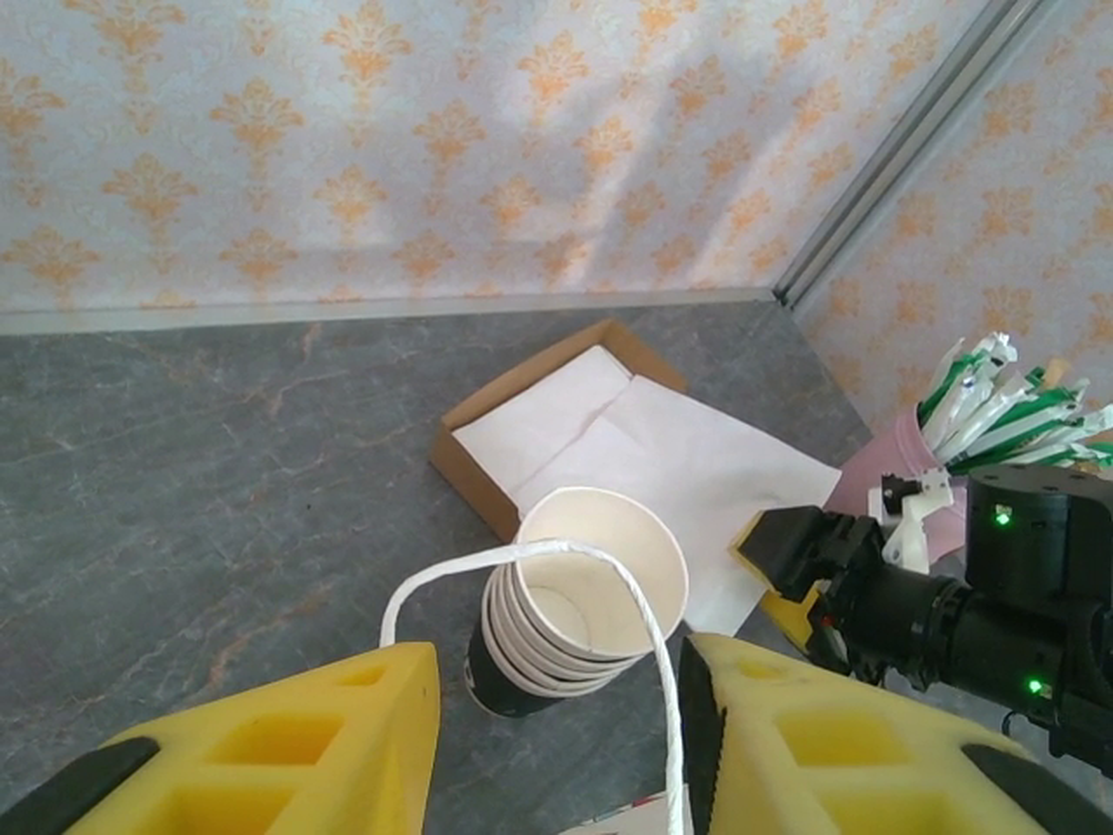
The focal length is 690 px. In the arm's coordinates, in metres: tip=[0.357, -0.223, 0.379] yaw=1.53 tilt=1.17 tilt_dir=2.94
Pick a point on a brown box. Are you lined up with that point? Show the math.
Brown box: pixel (454, 461)
Spot straight below the gripper: below the picture
Gap right in the picture ≈ 0.037 m
Gap up in the picture ≈ 0.268 m
Picture right, in the arm's axes = (cos(yaw), sin(yaw)) = (cos(1.53), sin(1.53)) = (0.041, 0.999)
Picture up, in the arm's axes = (-sin(yaw), cos(yaw)) = (-0.999, 0.041)
Move = gap right × picture right + gap up × picture up = 0.037 × (0.041, 0.999) + 0.268 × (-0.999, 0.041) = (-0.266, 0.048) m
Goal = tip + move = (0.357, -0.223) + (-0.266, 0.048) = (0.091, -0.175) m
Length of the move = √((-0.266)² + 0.048²) = 0.270 m
Lined up (within 0.02 m)? 0.270 ≥ 0.02, so no
